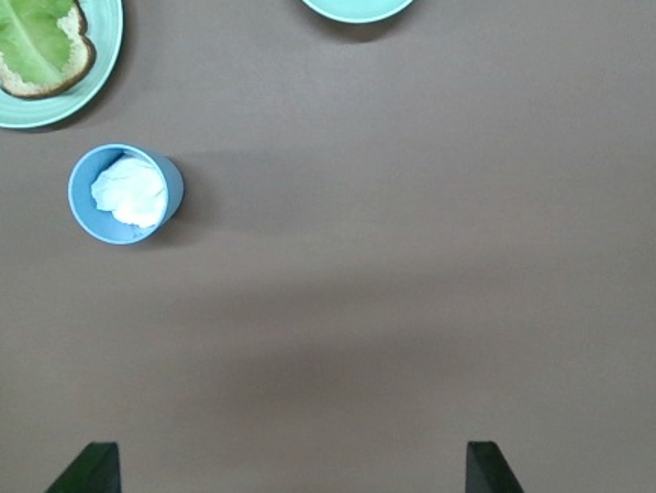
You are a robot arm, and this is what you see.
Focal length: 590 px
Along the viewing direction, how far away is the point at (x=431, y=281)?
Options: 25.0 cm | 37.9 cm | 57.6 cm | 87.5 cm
57.6 cm
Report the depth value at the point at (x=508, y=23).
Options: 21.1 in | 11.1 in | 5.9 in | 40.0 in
21.1 in
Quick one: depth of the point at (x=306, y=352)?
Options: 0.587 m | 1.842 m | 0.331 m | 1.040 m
0.587 m
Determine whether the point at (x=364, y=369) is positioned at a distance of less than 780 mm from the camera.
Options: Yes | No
Yes
